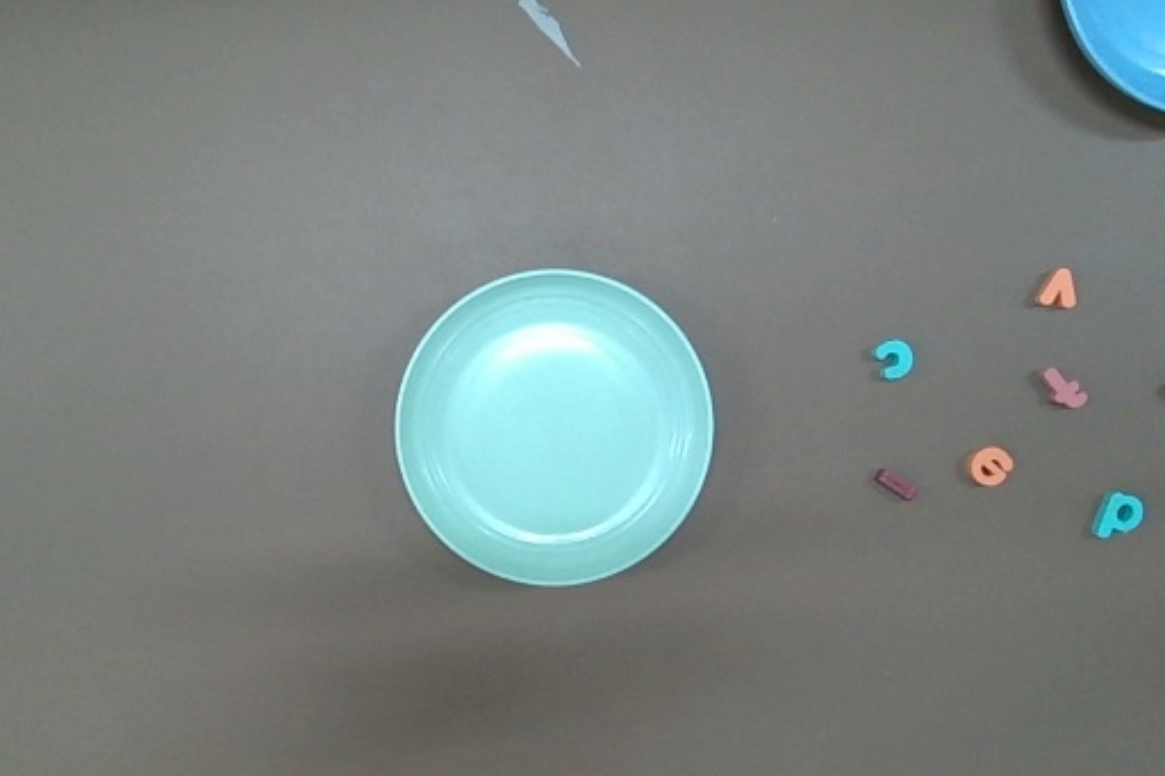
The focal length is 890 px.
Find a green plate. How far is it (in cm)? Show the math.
Location: (551, 431)
Edge pixels: (397, 427), (711, 427)
Apparent size = 711 − 397 = 314 px
True size ≈ 19.6 cm
Depth = focal length × true size ÷ apparent size = 890 × 19.6 ÷ 314 = 55.6 cm
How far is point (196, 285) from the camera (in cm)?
56.1
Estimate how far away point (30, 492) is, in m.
0.577
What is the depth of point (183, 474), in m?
0.576
